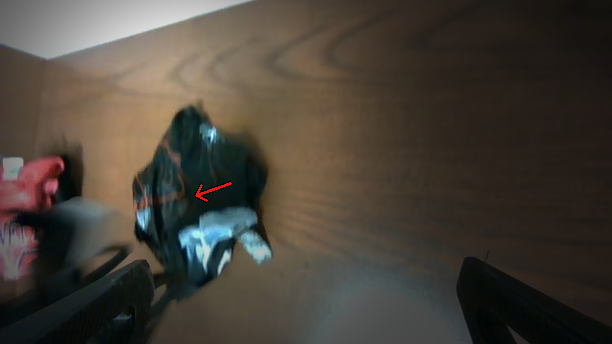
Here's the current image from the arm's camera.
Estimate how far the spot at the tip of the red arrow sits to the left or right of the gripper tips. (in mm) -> 147 mm left
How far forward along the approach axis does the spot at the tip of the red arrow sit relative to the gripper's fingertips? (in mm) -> 298 mm
